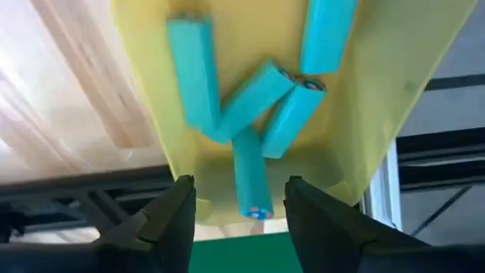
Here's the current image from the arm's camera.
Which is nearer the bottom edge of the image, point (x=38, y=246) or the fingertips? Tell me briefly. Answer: Point (x=38, y=246) is nearer the bottom of the image than the fingertips.
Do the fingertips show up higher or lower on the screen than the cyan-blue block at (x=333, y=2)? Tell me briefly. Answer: In the photo, the fingertips appear lower than the cyan-blue block at (x=333, y=2).
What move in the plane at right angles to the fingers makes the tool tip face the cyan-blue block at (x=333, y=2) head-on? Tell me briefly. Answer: 5 cm to the right and 8 cm up, roughly.
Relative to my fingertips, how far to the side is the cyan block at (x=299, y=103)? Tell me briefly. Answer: About 5 cm to the right, I think.
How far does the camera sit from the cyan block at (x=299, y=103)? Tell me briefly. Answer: 20 cm.
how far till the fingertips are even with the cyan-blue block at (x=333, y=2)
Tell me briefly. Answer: 7 cm from the fingertips.
